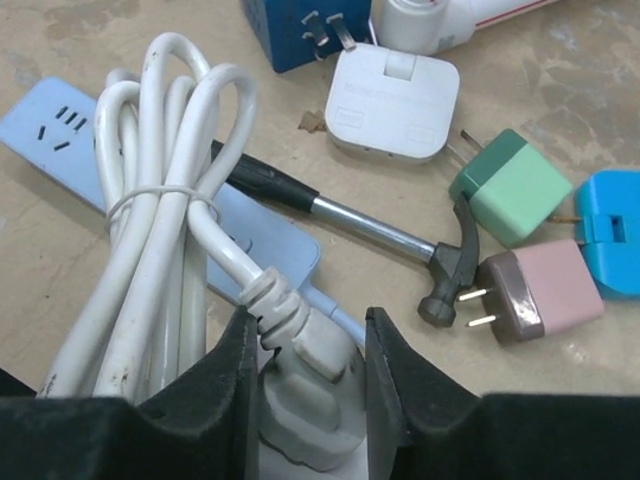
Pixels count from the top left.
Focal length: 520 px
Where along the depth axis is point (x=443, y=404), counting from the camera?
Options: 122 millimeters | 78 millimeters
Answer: 78 millimeters
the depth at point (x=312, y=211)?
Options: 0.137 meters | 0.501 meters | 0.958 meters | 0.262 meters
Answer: 0.262 meters
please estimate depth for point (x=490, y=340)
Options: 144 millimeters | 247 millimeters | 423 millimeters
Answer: 247 millimeters
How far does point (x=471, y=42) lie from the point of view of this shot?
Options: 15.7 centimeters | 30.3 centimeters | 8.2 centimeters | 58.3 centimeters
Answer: 30.3 centimeters
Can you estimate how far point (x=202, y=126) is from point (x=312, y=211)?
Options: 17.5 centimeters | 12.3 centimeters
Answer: 12.3 centimeters
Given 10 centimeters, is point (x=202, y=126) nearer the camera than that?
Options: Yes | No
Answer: No
